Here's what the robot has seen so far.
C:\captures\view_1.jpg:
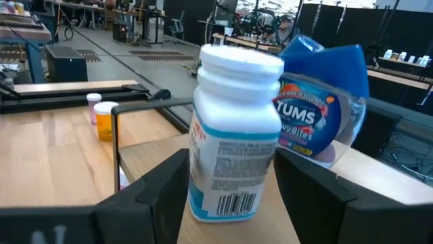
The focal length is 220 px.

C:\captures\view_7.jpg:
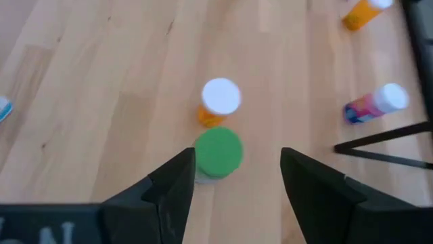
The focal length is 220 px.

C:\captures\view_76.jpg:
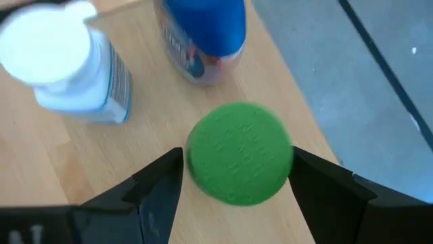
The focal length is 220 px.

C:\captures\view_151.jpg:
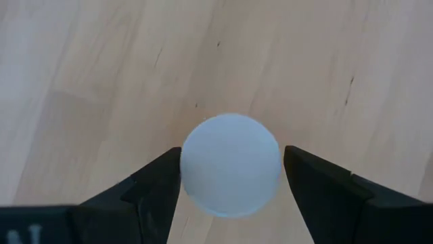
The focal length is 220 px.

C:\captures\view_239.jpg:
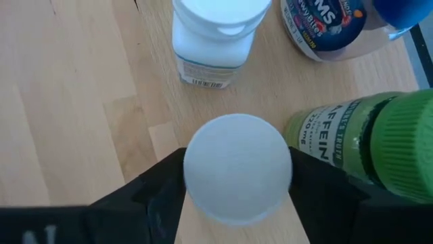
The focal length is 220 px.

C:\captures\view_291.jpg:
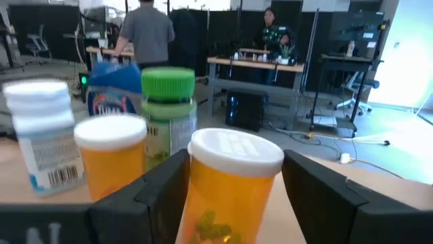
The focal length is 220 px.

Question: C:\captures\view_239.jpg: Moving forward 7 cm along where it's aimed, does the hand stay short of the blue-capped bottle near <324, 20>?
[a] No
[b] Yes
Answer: a

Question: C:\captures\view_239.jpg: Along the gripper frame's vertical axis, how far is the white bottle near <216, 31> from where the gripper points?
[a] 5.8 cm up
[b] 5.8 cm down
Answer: a

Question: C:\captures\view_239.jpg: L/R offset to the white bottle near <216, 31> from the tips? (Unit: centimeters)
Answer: 1.0 cm left

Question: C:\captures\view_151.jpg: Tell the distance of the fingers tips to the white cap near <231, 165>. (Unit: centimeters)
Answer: 1.6 cm

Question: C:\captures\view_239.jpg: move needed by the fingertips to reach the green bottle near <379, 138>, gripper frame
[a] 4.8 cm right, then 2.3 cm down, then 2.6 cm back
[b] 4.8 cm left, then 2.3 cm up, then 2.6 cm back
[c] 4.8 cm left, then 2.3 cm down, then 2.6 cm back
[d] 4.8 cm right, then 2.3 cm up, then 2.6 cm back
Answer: d

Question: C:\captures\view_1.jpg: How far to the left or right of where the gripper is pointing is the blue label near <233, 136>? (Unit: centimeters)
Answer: 0.3 cm left

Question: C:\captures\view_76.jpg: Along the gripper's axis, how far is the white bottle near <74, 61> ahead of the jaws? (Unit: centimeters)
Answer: 0.7 cm

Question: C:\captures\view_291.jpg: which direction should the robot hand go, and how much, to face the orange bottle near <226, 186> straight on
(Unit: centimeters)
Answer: 0.6 cm left, then 0.1 cm down

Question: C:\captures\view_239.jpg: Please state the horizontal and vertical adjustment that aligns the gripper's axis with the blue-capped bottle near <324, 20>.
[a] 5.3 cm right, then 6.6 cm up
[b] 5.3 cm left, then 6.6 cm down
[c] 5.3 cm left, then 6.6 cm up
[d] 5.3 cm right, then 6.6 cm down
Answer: a

